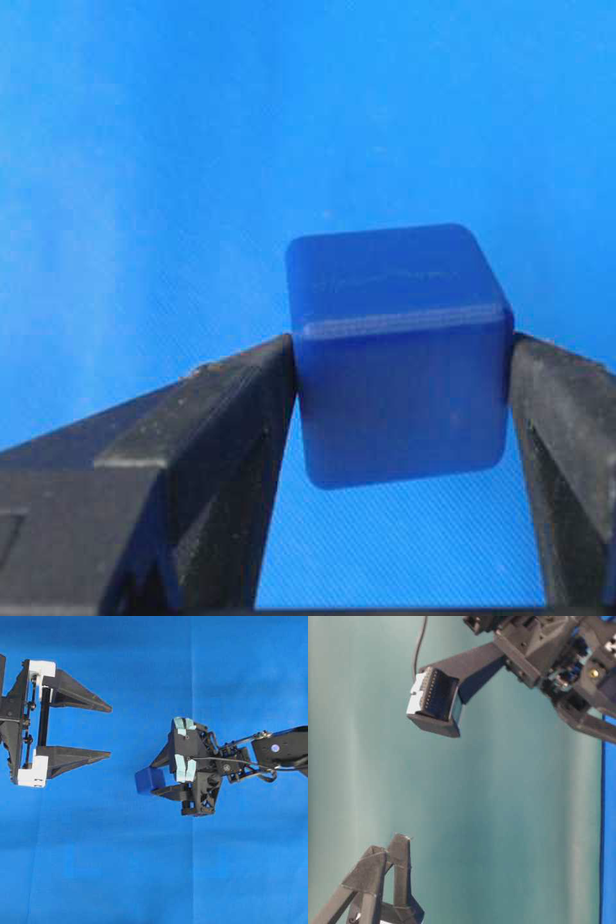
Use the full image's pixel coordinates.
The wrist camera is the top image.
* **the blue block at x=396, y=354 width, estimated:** 33 mm
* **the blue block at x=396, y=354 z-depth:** 127 mm
